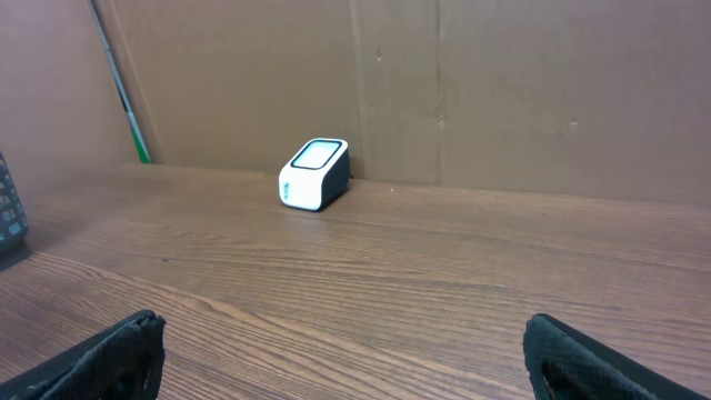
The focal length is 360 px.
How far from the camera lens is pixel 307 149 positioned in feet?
2.108

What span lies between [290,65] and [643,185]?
0.610m

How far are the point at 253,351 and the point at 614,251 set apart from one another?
0.417 m

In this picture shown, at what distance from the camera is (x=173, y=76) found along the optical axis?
0.850 m

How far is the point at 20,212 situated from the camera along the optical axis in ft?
1.795

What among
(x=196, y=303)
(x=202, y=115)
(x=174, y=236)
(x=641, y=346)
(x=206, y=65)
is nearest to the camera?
(x=641, y=346)

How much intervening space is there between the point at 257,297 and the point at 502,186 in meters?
0.427

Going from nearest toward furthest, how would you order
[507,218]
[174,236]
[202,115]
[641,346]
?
[641,346] → [507,218] → [174,236] → [202,115]

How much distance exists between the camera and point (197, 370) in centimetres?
32.6

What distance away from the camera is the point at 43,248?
58.0cm

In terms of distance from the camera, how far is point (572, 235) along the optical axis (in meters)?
0.459

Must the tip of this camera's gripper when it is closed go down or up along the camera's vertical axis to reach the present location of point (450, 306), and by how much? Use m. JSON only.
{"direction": "down", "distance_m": 0.075}

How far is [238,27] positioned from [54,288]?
1.769 feet

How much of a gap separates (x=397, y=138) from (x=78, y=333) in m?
0.524

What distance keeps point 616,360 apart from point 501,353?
0.271 metres

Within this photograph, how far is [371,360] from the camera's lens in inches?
12.44

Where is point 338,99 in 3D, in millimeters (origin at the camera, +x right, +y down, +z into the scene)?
(-26, -183, 667)

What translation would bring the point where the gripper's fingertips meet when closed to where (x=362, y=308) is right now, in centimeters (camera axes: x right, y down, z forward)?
(1.1, 8.0, 28.3)

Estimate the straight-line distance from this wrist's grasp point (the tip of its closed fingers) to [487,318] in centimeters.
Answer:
29.5

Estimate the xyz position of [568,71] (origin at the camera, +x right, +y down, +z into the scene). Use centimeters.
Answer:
(30.1, -17.7, 49.7)

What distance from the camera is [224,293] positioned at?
42.4cm

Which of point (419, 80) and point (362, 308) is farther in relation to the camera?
point (419, 80)

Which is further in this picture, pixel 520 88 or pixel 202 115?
pixel 202 115

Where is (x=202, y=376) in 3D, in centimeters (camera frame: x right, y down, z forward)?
(-13.4, 15.9, 32.0)

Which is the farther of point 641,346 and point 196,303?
point 196,303

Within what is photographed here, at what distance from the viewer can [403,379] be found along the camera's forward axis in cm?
29.5

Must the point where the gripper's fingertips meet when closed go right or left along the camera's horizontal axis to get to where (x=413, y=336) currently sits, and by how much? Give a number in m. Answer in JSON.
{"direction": "right", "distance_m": 0.058}
